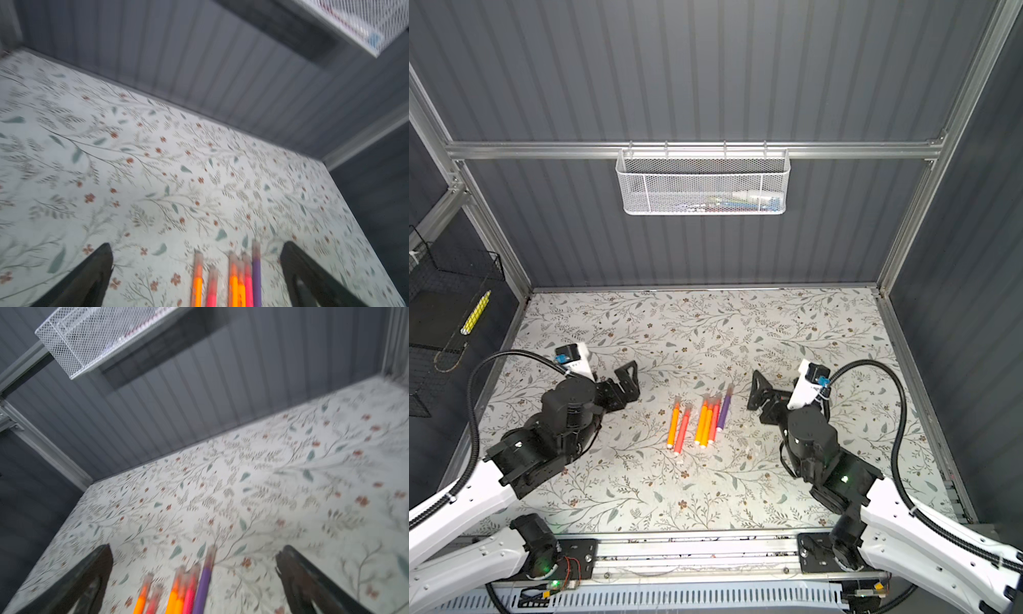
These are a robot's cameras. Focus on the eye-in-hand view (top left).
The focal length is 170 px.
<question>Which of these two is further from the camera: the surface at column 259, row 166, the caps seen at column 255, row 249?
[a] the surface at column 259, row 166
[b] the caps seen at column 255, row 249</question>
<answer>a</answer>
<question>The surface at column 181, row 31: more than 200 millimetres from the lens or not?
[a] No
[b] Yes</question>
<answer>b</answer>
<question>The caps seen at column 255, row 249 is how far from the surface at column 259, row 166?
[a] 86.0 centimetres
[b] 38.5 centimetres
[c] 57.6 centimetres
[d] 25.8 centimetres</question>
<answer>d</answer>
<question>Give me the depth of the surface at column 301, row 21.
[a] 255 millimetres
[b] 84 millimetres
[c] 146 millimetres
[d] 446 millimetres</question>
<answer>d</answer>
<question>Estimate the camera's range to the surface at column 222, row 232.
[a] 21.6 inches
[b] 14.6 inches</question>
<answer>b</answer>
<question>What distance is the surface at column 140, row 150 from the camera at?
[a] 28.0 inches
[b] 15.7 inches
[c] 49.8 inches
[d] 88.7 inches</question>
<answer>b</answer>
